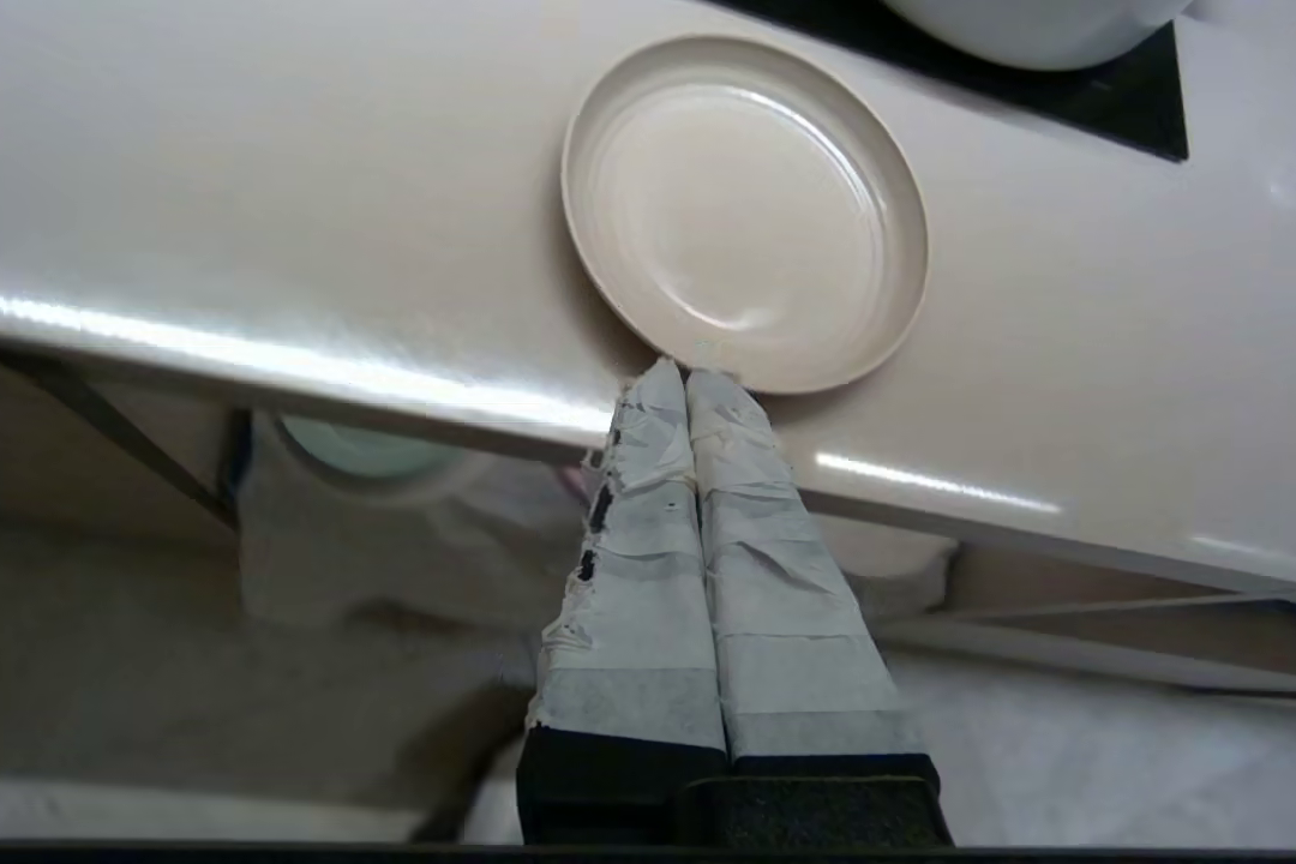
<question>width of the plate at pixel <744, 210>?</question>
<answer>0.195 metres</answer>
